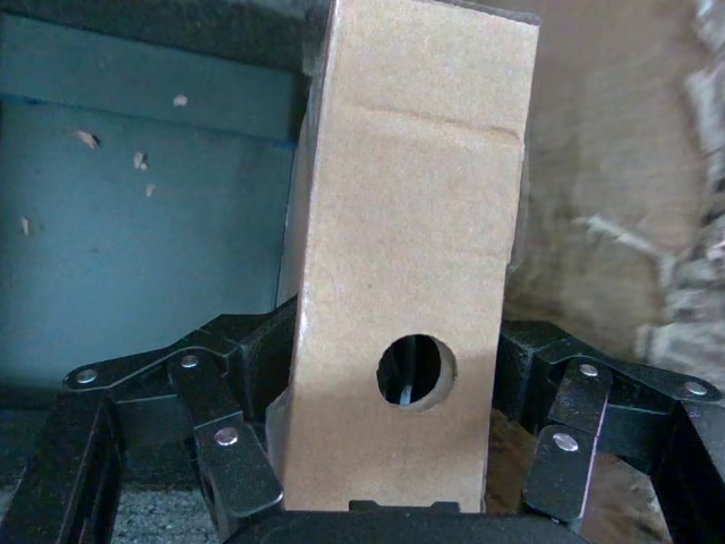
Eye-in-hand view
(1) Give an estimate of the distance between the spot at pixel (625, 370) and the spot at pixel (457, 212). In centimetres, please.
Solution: About 5.2 cm.
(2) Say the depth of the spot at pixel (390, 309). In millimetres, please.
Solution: About 122 mm.
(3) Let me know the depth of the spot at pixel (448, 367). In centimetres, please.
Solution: About 12.9 cm.
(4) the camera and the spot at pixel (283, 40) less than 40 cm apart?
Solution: Yes.
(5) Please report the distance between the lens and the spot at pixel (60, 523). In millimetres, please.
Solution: About 67 mm.
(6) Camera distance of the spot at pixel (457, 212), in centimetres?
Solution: About 12.3 cm.
